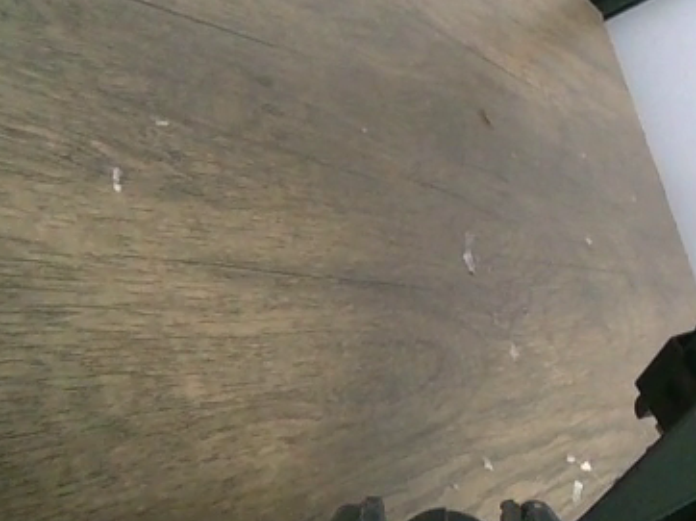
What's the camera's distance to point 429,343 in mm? 256
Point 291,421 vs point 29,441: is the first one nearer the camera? no
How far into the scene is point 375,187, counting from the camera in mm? 263
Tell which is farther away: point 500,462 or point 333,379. point 500,462
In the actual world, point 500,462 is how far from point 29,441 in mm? 176
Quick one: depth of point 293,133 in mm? 233
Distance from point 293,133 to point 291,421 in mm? 90
